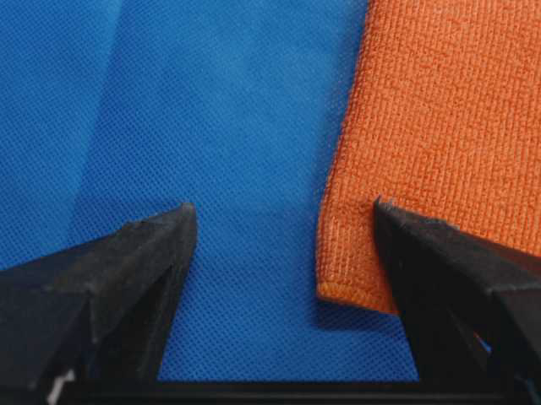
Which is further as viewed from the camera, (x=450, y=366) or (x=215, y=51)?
(x=215, y=51)

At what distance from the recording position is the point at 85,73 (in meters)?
0.177

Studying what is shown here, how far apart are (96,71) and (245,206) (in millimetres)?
67

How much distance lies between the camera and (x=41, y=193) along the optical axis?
0.561 feet

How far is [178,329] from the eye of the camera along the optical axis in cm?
15.9

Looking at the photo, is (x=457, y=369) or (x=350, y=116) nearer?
(x=457, y=369)

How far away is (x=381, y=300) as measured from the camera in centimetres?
16.3

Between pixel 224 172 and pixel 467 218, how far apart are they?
0.253 feet

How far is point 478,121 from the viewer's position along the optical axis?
156mm

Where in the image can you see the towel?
(439, 110)

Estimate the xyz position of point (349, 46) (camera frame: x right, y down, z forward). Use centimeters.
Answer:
(2.8, -4.8, 17.0)

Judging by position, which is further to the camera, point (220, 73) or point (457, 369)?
point (220, 73)

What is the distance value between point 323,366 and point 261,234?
4.2 centimetres

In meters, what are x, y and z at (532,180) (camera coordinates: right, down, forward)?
(0.077, -0.005, 0.152)

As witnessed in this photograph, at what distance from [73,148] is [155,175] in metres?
0.029

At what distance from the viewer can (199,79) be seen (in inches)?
6.82

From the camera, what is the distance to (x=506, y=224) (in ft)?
0.546

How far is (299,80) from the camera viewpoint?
0.170 m
